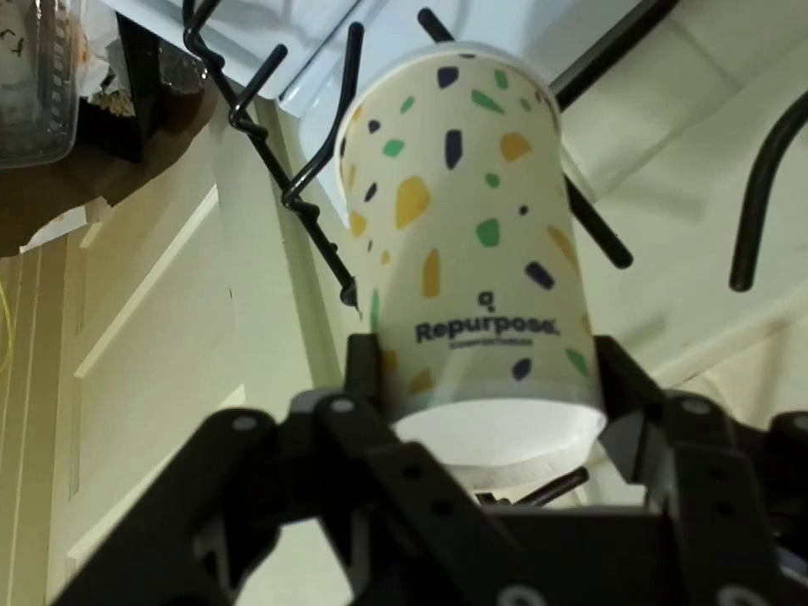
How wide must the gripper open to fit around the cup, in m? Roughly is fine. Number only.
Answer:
0.06
